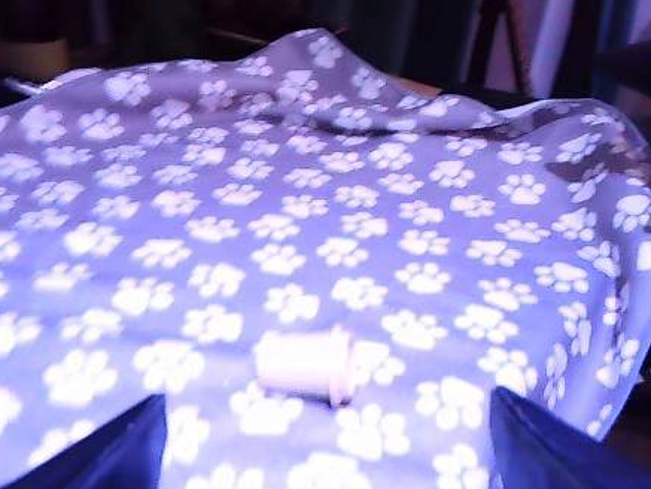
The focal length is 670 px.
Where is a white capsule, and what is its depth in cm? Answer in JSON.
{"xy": [304, 366], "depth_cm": 31.5}
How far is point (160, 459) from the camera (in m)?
0.125
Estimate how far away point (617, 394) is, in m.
0.370
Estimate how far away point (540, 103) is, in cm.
54.4
